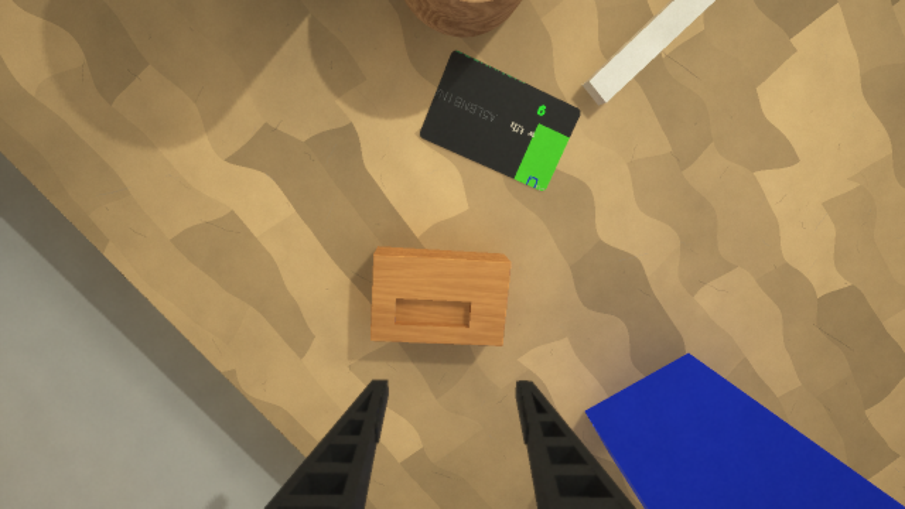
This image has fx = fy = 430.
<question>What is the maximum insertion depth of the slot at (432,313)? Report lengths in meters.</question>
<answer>0.006</answer>
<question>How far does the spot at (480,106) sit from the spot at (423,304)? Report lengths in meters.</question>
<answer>0.124</answer>
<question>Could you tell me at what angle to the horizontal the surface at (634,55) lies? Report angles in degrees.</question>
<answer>0</answer>
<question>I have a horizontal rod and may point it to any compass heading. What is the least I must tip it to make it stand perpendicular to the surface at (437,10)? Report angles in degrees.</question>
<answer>2</answer>
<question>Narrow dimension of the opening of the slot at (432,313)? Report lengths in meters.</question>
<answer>0.016</answer>
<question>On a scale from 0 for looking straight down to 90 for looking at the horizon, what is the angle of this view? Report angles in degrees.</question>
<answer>13</answer>
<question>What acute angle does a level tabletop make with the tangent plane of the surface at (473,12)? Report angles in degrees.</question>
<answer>89</answer>
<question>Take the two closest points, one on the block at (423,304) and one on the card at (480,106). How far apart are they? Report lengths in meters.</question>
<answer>0.046</answer>
